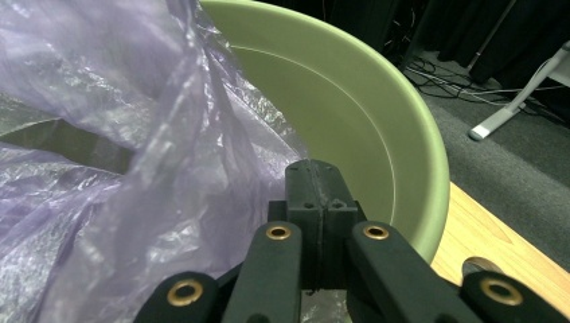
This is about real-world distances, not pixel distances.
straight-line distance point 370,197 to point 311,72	9.5 centimeters.
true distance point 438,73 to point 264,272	200.2 centimeters.
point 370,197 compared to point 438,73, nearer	Point 370,197.
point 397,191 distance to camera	14.6 centimeters.
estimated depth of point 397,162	15.3 centimeters.
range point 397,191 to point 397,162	1.7 centimeters.
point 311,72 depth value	20.3 centimeters.
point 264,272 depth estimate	5.6 centimeters.
